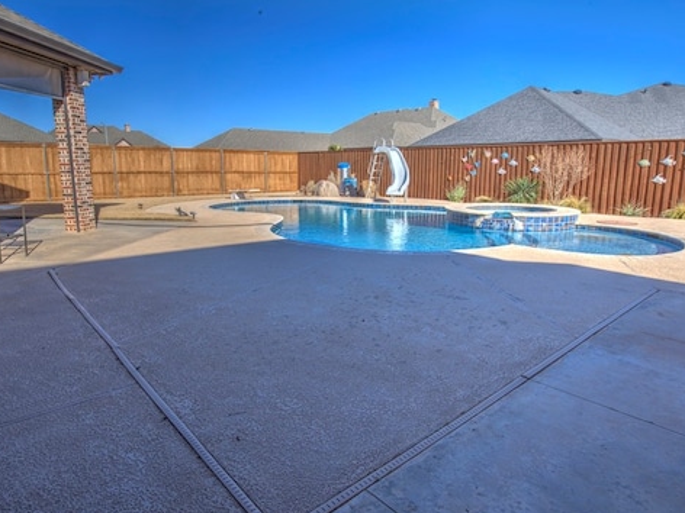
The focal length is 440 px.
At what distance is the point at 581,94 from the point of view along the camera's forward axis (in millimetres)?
24653

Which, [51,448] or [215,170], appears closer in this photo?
[51,448]

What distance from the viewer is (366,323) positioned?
3752 mm

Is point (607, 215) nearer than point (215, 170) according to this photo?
Yes

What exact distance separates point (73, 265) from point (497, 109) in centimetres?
2356

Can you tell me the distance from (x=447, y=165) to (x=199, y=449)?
1618cm

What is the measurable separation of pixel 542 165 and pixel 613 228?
454 cm

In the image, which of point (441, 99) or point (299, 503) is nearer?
point (299, 503)

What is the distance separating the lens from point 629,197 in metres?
12.8

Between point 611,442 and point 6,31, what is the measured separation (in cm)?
825

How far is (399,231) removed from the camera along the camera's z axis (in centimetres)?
1125

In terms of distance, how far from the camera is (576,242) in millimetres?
9443

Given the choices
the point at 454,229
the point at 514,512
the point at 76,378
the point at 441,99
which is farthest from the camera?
the point at 441,99

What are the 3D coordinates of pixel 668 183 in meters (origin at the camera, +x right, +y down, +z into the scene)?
(8.93, -2.04, 12.21)

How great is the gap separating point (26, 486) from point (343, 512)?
1303 millimetres

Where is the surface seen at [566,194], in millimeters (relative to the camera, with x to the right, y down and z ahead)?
(7078, -1979, 13980)

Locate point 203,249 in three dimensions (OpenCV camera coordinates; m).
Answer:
(-2.20, -0.11, 6.83)

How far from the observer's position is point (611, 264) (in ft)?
20.0

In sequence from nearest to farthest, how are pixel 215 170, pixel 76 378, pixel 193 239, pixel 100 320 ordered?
pixel 76 378, pixel 100 320, pixel 193 239, pixel 215 170

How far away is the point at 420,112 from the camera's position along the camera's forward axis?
3630 centimetres

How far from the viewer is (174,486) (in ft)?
5.97

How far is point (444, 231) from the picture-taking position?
11226mm

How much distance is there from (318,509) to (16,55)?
27.1ft
